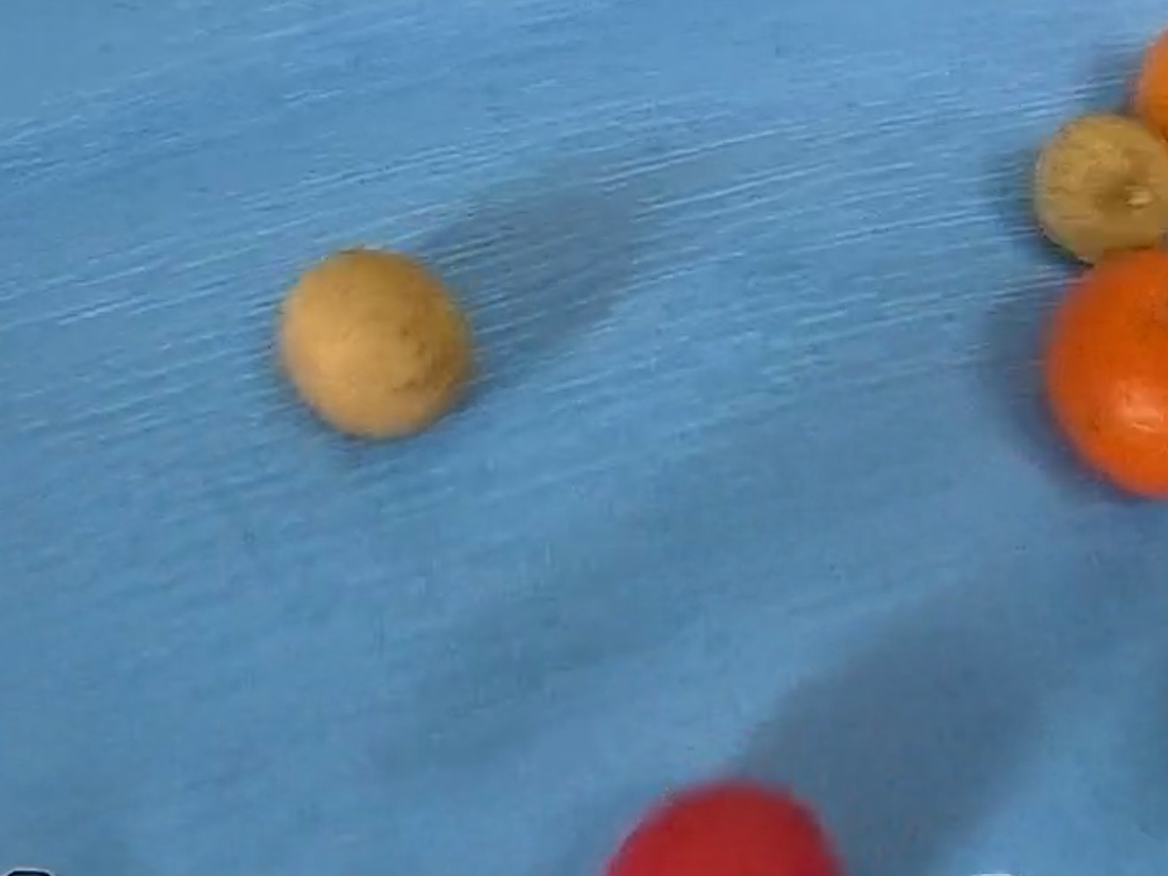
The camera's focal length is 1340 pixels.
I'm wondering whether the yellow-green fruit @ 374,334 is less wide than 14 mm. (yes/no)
no

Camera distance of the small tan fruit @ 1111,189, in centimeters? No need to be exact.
19

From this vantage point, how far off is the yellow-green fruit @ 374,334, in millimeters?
180

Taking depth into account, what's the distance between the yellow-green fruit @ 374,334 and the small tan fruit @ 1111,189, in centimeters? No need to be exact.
12

